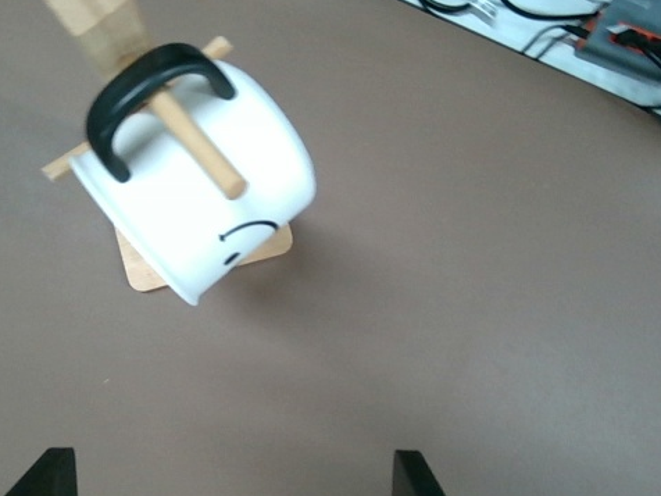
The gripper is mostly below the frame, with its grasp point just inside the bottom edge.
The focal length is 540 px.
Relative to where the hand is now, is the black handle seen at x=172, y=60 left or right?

Left!

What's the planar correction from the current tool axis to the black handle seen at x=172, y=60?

Move 2.6 cm left and 14.0 cm up.

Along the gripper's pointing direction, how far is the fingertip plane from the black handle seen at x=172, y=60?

Still 5.2 cm.

